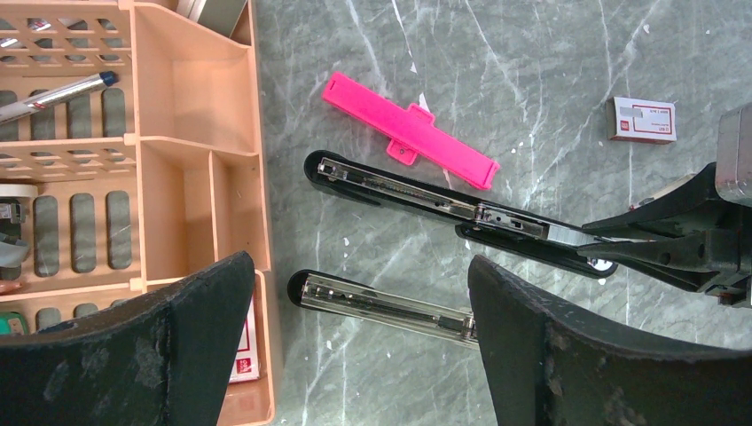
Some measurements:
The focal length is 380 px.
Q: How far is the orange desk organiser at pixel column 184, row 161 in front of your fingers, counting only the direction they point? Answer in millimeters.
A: 110 mm.
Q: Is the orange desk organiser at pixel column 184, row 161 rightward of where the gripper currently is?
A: No.
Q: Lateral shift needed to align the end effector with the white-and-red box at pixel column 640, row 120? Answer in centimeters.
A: 26 cm right.
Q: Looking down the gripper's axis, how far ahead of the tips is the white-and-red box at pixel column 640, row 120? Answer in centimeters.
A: 22 cm.
